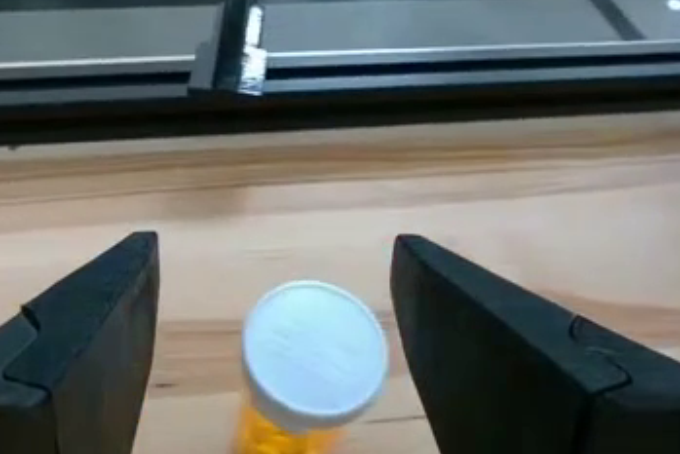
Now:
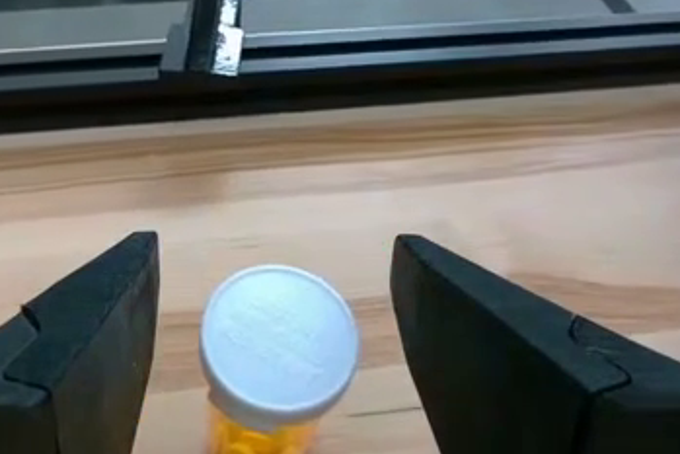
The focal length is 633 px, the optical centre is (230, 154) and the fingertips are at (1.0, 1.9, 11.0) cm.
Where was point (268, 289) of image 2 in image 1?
[304, 303]
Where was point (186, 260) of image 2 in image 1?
[215, 270]
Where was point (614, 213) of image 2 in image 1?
[616, 235]
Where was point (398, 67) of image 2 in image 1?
[413, 89]
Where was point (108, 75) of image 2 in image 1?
[138, 90]
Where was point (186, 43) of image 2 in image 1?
[213, 63]
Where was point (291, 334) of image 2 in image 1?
[325, 344]
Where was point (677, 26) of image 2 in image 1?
out of view
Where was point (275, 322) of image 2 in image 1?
[311, 333]
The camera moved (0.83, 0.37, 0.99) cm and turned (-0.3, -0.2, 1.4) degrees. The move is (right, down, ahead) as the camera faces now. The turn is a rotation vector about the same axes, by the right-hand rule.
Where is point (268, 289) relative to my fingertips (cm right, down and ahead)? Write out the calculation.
Match in image 1: (304, 303)
Lens distortion: small
Without the rotation = (304, 303) rotated by (0.3, 0.2, -1.4) degrees = (310, 298)
Parallax in x = 310 - 268 = 42 px
Pixels from centre = 310 - 230 = 80 px
Depth = (focal length · move right - pixels from centre · move ahead) / parallax = (633 · 0.83 - 80 · 0.99) / 42 = (525.39 - 79.2) / 42 = 446.19 / 42 = 10.6 cm
Right of the camera = (x - centre x) · depth / focal length = (268 - 230) · 10.6 / 633 = 0.6 cm
Down from the camera = (y - centre y) · depth / focal length = (289 - 154) · 10.6 / 633 = 2.3 cm
From the fingertips = (right, down, depth) - fingertips = (0.6, 2.3, 10.6) - (1.0, 1.9, 11.0) = (-0.4, 0.4, -0.4) cm
Between the fingers? yes
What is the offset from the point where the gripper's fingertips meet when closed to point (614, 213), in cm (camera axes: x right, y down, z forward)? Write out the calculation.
Match in image 1: (616, 235)
Lens distortion: small
Without the rotation = (616, 235) rotated by (0.3, 0.2, -1.4) degrees = (621, 222)
Parallax in y = 222 - 213 = 9 px, too small to triangulate
Depth ≈ 19.7 cm
Right of the camera ≈ 12.1 cm
Down from the camera ≈ 1.8 cm
From the fingertips = (right, down, depth) - fingertips = (12.1, 1.8, 19.7) - (1.0, 1.9, 11.0) = (11.1, -0.1, 8.7) cm
Between the fingers? no
